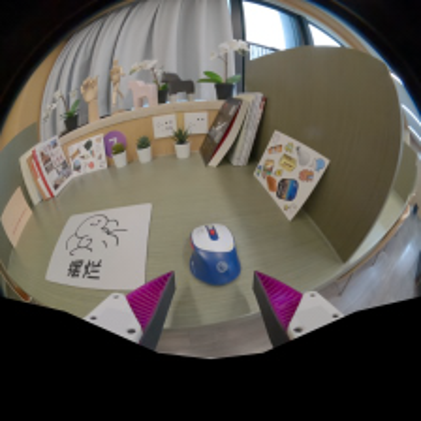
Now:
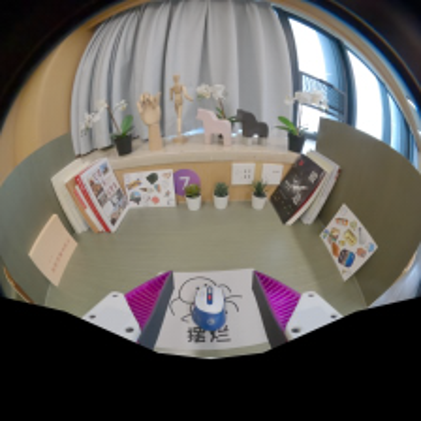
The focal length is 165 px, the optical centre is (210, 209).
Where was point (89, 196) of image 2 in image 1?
[39, 166]
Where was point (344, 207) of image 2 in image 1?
[276, 133]
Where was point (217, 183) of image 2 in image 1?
[139, 138]
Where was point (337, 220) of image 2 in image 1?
[269, 150]
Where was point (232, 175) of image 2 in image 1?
[153, 129]
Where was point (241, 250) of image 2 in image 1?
[146, 190]
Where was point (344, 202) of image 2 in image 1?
[276, 128]
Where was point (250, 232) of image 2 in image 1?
[165, 175]
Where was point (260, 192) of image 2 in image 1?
[182, 140]
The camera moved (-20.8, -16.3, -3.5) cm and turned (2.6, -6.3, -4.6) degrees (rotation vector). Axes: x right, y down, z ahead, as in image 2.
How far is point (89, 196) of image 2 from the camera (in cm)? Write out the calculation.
Match in image 1: (39, 166)
Lens distortion: too large to triangulate
Estimated depth ≈ 43.1 cm
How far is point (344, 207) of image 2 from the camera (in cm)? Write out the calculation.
Match in image 1: (276, 133)
Lens distortion: too large to triangulate
Estimated depth ≈ 40.6 cm
